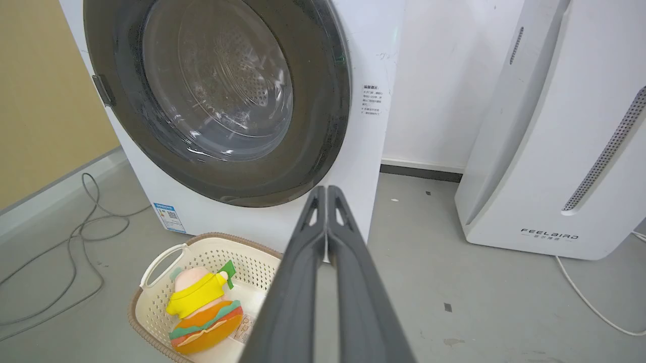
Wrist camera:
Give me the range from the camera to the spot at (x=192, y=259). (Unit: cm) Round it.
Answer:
57 centimeters, roughly.
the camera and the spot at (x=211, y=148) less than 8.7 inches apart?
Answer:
No
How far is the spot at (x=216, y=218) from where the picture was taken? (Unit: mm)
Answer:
It's about 664 millimeters away.
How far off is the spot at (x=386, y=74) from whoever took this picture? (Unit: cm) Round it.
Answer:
Close to 36 centimeters.
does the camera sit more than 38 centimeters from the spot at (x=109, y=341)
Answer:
Yes
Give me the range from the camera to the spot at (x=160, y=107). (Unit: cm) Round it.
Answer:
The depth is 50 centimeters.
